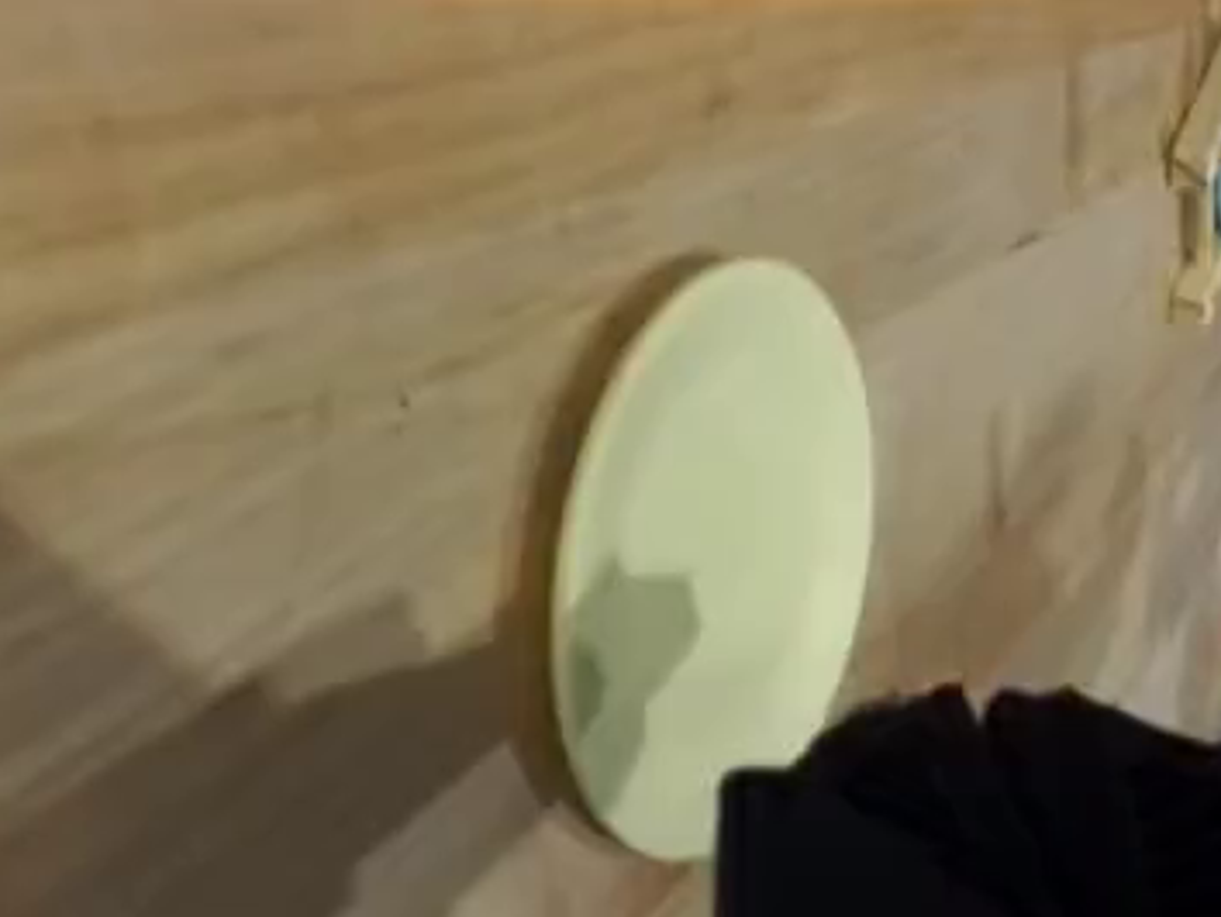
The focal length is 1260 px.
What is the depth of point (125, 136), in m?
0.130
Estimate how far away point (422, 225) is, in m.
0.168
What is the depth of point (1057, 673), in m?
0.492
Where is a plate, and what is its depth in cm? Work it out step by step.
Position in the image: (719, 522)
Endpoints: (653, 856), (771, 265)
Size in the image = √((771 - 653)² + (856 - 265)²) = 603 px
True size ≈ 11.3 cm
Depth = focal length · true size / size in the image = 1260 · 11.3 / 603 = 23.6 cm
